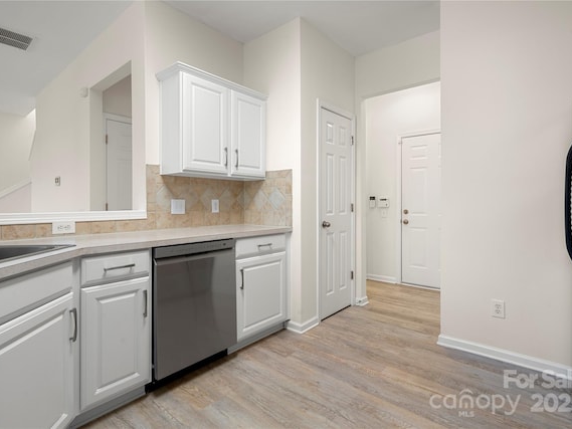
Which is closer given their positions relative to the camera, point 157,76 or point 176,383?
point 176,383

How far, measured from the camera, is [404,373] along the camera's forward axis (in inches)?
82.0

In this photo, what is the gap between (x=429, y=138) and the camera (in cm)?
416

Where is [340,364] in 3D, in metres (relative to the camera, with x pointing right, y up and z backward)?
(0.38, -1.06, -2.21)

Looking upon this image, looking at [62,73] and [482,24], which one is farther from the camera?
[62,73]

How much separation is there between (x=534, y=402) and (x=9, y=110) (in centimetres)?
625

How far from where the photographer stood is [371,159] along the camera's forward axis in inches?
185

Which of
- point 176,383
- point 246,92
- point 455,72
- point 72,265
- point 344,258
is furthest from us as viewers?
point 344,258

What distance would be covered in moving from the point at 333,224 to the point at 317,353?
4.22ft

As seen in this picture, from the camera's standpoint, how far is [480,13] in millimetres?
2272

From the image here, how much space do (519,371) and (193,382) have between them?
215cm

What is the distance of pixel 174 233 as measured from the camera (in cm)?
223

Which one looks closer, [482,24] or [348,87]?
[482,24]

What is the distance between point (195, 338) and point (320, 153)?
6.34ft

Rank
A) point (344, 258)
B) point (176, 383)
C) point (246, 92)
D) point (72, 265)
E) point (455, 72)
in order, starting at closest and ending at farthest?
point (72, 265) → point (176, 383) → point (455, 72) → point (246, 92) → point (344, 258)

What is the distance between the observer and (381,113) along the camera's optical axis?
4.56 m

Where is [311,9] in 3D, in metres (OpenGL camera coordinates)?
(0.22, 1.75, -2.68)

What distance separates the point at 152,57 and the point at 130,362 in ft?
7.21

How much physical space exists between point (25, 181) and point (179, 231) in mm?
3273

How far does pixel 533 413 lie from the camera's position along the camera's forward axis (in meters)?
1.69

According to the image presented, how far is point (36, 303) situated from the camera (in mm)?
1274

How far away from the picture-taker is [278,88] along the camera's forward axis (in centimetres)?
293

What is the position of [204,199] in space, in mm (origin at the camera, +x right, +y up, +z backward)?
(-757, 140, -2915)
